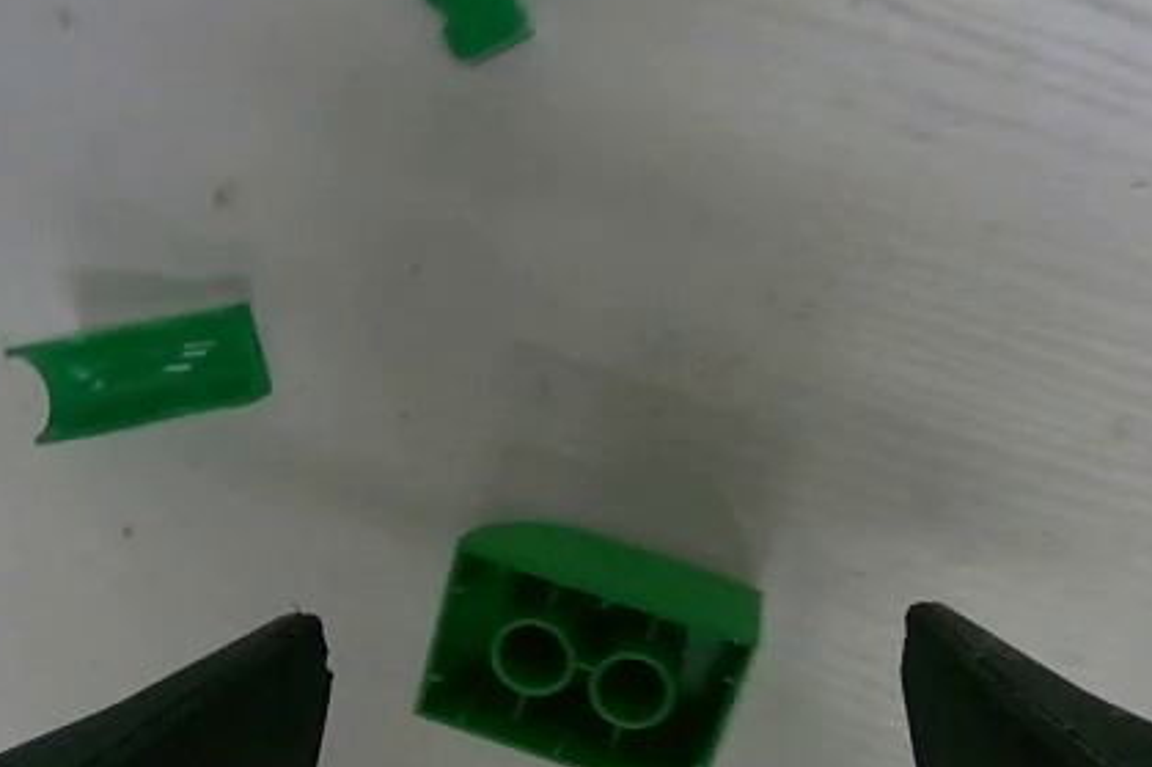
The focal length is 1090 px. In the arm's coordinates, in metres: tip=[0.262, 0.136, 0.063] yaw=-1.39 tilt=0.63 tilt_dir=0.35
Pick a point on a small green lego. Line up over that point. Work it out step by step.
Small green lego: pixel (586, 650)
Where the gripper would land: (630, 592)
Gap right in the picture ≈ -0.007 m
Gap up in the picture ≈ -0.010 m
Picture right, in the arm's axes = (cos(yaw), sin(yaw)) = (cos(-1.39), sin(-1.39)) = (0.180, -0.984)
Picture up, in the arm's axes = (-sin(yaw), cos(yaw)) = (0.984, 0.180)
Move = gap right * picture right + gap up * picture up = -0.007 * (0.180, -0.984) + (-0.010) * (0.984, 0.180) = (-0.011, 0.005) m
New position = tip + move = (0.262, 0.136) + (-0.011, 0.005) = (0.251, 0.141) m
Distance to move = sqrt((-0.011)^2 + 0.005^2) = 0.012 m
Lined up to begin with (within 0.02 m)? 0.012 < 0.02, so yes
